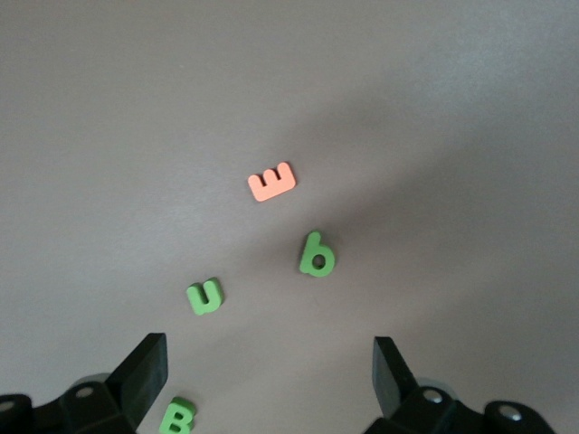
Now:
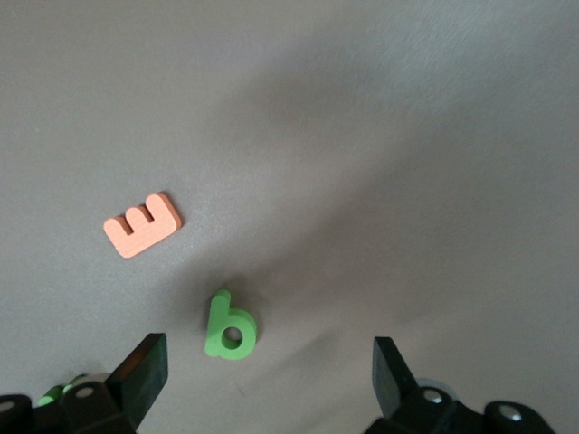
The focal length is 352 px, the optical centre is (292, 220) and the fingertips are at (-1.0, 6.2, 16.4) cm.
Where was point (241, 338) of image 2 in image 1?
[324, 263]
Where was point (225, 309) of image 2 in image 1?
[317, 242]
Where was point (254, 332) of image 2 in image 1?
[334, 260]
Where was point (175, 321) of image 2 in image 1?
[282, 247]
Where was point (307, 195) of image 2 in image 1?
[378, 174]
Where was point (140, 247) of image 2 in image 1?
[269, 195]
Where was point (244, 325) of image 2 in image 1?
[328, 254]
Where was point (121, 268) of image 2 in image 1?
[255, 207]
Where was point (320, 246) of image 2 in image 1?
[383, 209]
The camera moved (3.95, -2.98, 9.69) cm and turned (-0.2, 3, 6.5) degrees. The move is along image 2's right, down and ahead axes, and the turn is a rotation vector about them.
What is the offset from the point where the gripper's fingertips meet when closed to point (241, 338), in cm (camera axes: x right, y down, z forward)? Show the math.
Same point in image 1: (324, 263)
Lens distortion: small
Corrected for the turn = (324, 263) rotated by (0.2, -3, -6.5) degrees = (310, 259)
Disparity in y = 259 - 338 = -79 px
Pixels from centre = 259 - 220 = 39 px
Depth = (focal length * move down - pixels from centre * move ahead) / disparity = (352 * (-2.98) - 39 * 9.69) / (-79) = (-1048.96 - 377.91) / (-79) = -1426.87 / (-79) = 18.1 cm
Right of the camera = (x - centre x) * depth / focal length = (241 - 292) * 18.1 / 352 = -2.6 cm
Down from the camera = (y - centre y) * depth / focal length = (338 - 220) * 18.1 / 352 = 6.1 cm
From the fingertips = (right, down, depth) - fingertips = (-2.6, 6.1, 18.1) - (-1.0, 6.2, 16.4) = (-1.6, -0.1, 1.7) cm
Is that point where the fingertips would close? no
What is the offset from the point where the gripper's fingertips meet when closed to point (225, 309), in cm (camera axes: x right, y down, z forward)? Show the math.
Same point in image 1: (317, 242)
Lens distortion: small
Corrected for the turn = (317, 242) rotated by (0.2, -3, -6.5) degrees = (301, 239)
Disparity in x = 301 - 225 = 76 px
Pixels from centre = 301 - 292 = 9 px
Depth = (focal length * move right - pixels from centre * move ahead) / disparity = (352 * 3.95 - 9 * 9.69) / 76 = (1390.4 - 87.21) / 76 = 1303.19 / 76 = 17.1 cm
Right of the camera = (x - centre x) * depth / focal length = (225 - 292) * 17.1 / 352 = -3.3 cm
Down from the camera = (y - centre y) * depth / focal length = (309 - 220) * 17.1 / 352 = 4.3 cm
From the fingertips = (right, down, depth) - fingertips = (-3.3, 4.3, 17.1) - (-1.0, 6.2, 16.4) = (-2.3, -1.9, 0.7) cm
Is that point where the fingertips would close? no
